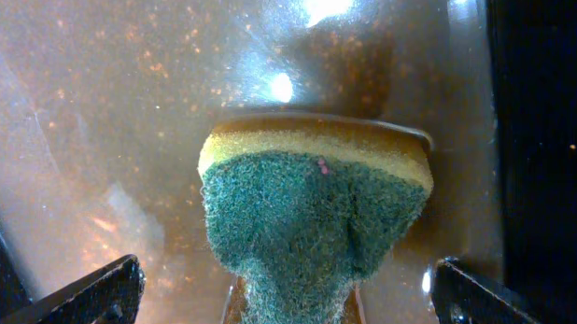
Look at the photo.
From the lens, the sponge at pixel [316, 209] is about 0.076m away.
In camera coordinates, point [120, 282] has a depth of 0.084m.
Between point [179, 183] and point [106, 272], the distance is 0.031m.
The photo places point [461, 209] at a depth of 0.088m.
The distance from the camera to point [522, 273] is 0.087m.
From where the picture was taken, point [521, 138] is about 0.076m away.
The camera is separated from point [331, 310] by 0.085m.
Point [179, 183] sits 0.097m from the camera.
